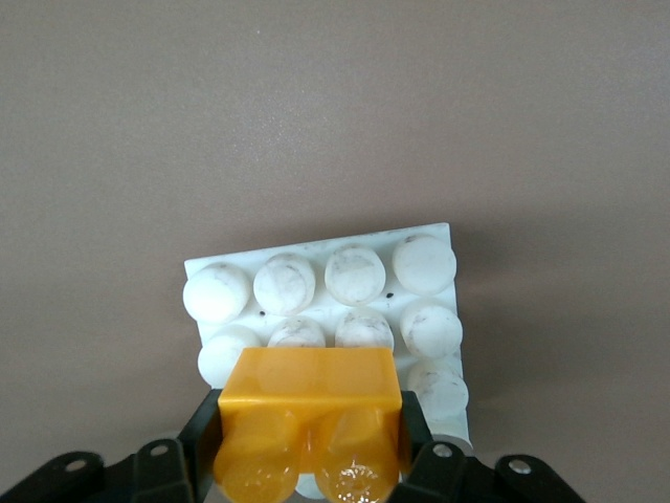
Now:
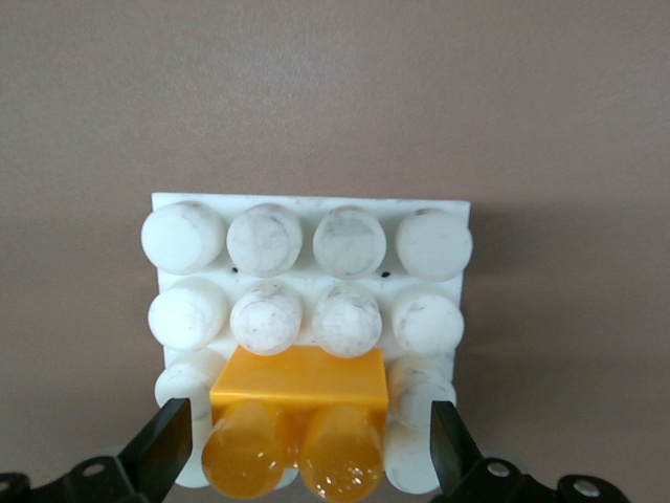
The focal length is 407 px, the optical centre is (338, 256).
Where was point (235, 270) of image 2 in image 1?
[262, 314]
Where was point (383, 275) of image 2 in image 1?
[388, 296]
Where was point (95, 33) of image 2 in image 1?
[122, 140]
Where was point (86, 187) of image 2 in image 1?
[128, 264]
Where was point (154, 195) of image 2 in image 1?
[186, 263]
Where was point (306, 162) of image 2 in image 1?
[307, 214]
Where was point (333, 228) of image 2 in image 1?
[339, 266]
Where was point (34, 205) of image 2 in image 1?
[86, 287]
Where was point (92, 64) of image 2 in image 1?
[122, 165]
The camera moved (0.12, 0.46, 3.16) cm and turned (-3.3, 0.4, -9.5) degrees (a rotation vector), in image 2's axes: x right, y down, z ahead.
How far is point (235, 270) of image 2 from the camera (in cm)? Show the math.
Match in image 1: (262, 314)
Lens distortion: small
With the camera's turn undone = (262, 314) rotated by (3.3, -0.4, 9.5) degrees = (253, 277)
Parallax in x = 253 - 235 = 18 px
Pixels from centre = 253 - 338 = -85 px
Depth = (focal length * move right - pixels from centre * move ahead) / parallax = (407 * 0.12 - (-85) * 3.16) / 18 = (48.84 - (-268.6)) / 18 = 317.44 / 18 = 17.6 cm
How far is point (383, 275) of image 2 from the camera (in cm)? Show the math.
Match in image 1: (388, 296)
Lens distortion: small
With the camera's turn undone = (388, 296) rotated by (3.3, -0.4, 9.5) degrees = (380, 280)
Parallax in y = 280 - 275 = 5 px, too small to triangulate
Estimated depth ≈ 16.9 cm
